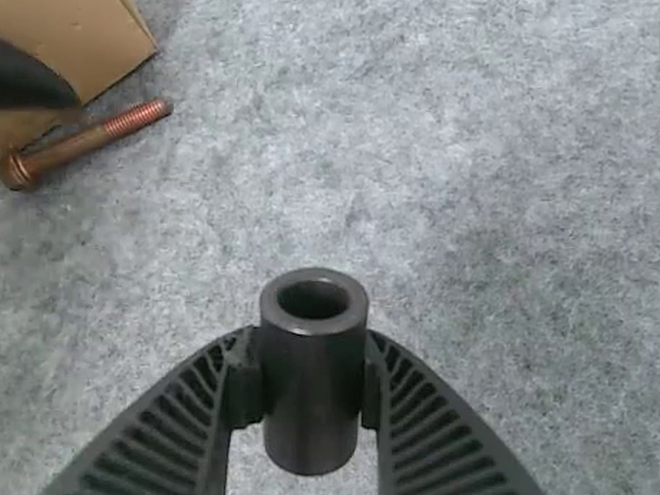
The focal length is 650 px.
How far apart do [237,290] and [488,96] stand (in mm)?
124

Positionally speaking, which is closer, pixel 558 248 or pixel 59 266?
pixel 558 248

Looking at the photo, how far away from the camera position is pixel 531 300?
8.68 inches

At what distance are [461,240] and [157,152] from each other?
13.6cm

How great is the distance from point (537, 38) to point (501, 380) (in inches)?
5.50

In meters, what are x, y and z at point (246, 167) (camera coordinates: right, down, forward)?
(-0.035, -0.033, 0.268)

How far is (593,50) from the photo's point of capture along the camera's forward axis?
25.1cm

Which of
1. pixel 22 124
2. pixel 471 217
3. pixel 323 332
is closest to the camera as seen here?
pixel 323 332

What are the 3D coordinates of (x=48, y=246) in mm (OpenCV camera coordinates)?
(-118, -1, 275)

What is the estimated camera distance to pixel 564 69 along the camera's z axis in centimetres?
25.1

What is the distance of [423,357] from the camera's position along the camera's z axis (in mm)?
221

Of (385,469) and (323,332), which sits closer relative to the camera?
(385,469)

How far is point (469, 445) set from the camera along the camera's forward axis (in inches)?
3.79

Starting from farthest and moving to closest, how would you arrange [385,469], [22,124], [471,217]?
[22,124] → [471,217] → [385,469]

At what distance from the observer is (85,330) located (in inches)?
10.03

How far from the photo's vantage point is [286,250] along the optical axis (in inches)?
9.79

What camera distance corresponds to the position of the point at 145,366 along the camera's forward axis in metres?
0.244

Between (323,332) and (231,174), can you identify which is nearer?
(323,332)

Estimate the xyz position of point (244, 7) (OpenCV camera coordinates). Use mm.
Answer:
(-40, -112, 302)

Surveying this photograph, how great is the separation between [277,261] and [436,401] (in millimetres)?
146

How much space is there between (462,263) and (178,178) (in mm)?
124

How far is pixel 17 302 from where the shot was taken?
0.267 meters

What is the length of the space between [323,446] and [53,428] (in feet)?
0.507
